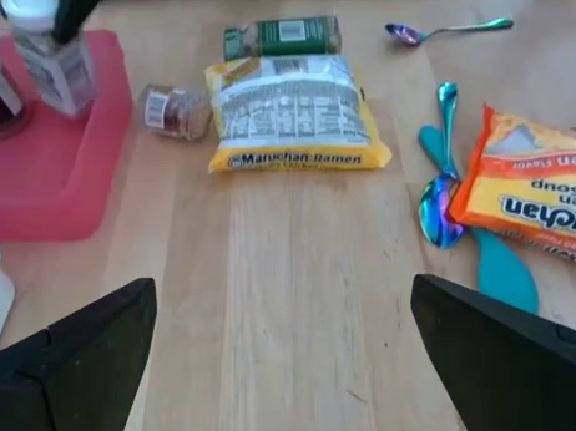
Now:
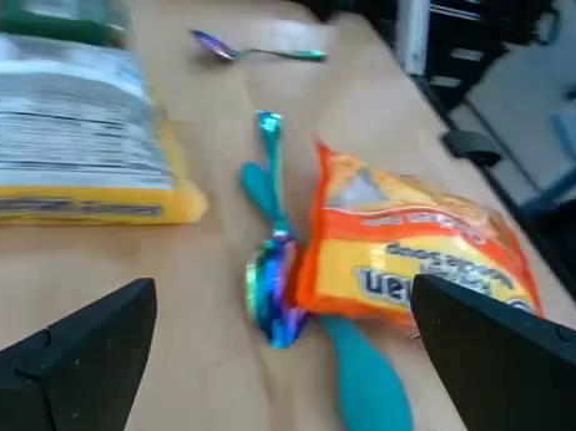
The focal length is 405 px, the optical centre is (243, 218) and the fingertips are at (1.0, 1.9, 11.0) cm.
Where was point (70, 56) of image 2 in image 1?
[305, 66]
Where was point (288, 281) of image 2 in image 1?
[448, 205]
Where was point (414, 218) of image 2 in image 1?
[564, 161]
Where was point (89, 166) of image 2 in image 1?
[319, 133]
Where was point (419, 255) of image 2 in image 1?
[561, 189]
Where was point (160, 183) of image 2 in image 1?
[360, 142]
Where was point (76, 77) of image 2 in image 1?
[309, 80]
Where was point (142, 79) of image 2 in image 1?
[348, 73]
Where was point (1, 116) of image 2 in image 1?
[272, 108]
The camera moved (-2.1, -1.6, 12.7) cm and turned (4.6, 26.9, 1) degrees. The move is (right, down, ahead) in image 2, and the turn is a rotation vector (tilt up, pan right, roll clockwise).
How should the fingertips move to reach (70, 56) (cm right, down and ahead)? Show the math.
In image 1: (305, 66)
Lens distortion: small
Corrected for the turn = (305, 66) rotated by (-4.6, -26.9, -1) degrees = (108, 98)
Parallax in y = 98 - 56 = 42 px
Pixels from centre = 98 - 218 = -120 px
Depth = (focal length * move down - pixels from centre * move ahead) / parallax = (405 * (-1.6) - (-120) * 12.7) / 42 = (-648 - (-1524)) / 42 = 876 / 42 = 20.9 cm
Right of the camera = (x - centre x) * depth / focal length = (70 - 243) * 20.9 / 405 = -8.9 cm
Down from the camera = (y - centre y) * depth / focal length = (56 - 218) * 20.9 / 405 = -8.4 cm
From the fingertips = (right, down, depth) - fingertips = (-8.9, -8.4, 20.9) - (1.0, 1.9, 11.0) = (-9.9, -10.3, 9.9) cm
Between the fingers? no
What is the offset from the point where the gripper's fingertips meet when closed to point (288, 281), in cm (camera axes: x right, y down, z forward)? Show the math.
In image 1: (448, 205)
Lens distortion: too large to triangulate
Estimated depth ~ 19.8 cm
Right of the camera = (x - centre x) * depth / focal length = (288 - 243) * 19.8 / 405 = 2.2 cm
Down from the camera = (y - centre y) * depth / focal length = (281 - 218) * 19.8 / 405 = 3.1 cm
From the fingertips = (right, down, depth) - fingertips = (2.2, 3.1, 19.8) - (1.0, 1.9, 11.0) = (1.2, 1.2, 8.8) cm
Between the fingers? no
